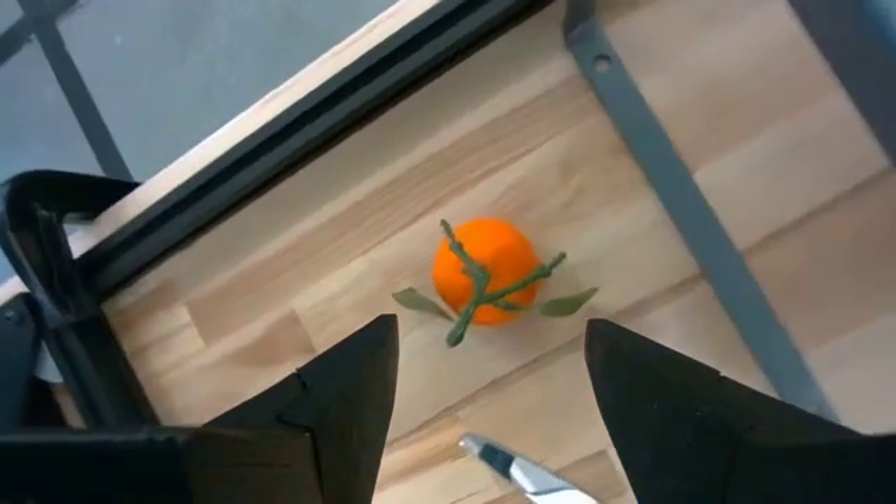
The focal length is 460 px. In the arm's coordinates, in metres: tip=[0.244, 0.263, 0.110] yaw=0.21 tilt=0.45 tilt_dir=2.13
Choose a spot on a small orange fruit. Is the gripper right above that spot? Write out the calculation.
Small orange fruit: at (482, 269)
Going straight down, the gripper lands at: (509, 316)
Error right in the picture ≈ -0.009 m
Error up in the picture ≈ 0.018 m
Picture right, in the arm's axes = (cos(yaw), sin(yaw)) = (cos(0.21), sin(0.21)) = (0.978, 0.208)
Picture up, in the arm's axes = (-sin(yaw), cos(yaw)) = (-0.208, 0.978)
Move = error right · picture right + error up · picture up = -0.009 · (0.978, 0.208) + 0.018 · (-0.208, 0.978) = (-0.013, 0.016) m
New position = tip + move = (0.244, 0.263) + (-0.013, 0.016) = (0.231, 0.279) m
Length of the move = √((-0.013)² + 0.016²) = 0.021 m
Lined up (within 0.02 m)? 0.021 ≥ 0.02, so no
